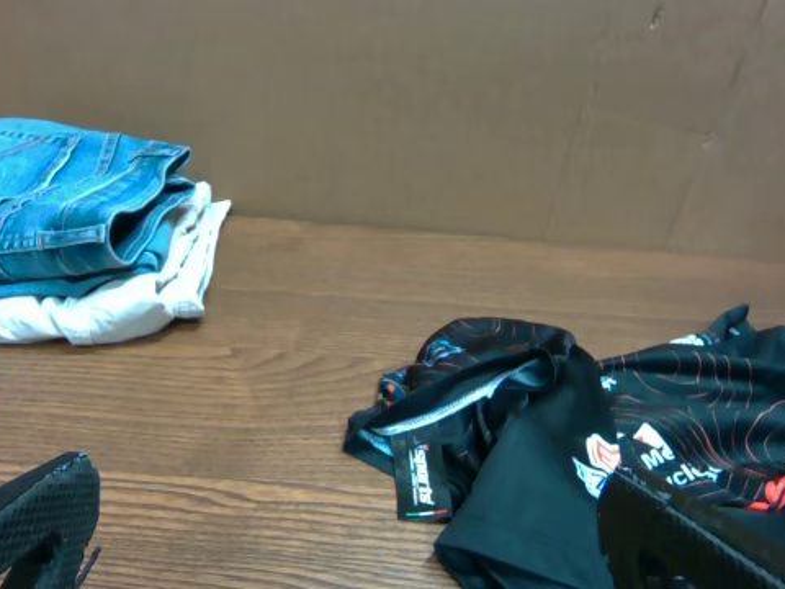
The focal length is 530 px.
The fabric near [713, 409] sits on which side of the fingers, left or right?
right
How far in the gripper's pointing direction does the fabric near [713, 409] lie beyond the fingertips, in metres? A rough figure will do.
roughly 0.21 metres
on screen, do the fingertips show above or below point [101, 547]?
above
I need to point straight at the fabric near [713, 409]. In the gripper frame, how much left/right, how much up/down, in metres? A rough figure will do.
0.24 metres right / 0.15 metres down
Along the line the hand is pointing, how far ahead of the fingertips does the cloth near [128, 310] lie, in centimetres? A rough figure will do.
roughly 26 centimetres
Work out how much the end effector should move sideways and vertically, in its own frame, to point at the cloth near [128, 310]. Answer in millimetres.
160 millimetres left / 102 millimetres down
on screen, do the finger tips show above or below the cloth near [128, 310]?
below
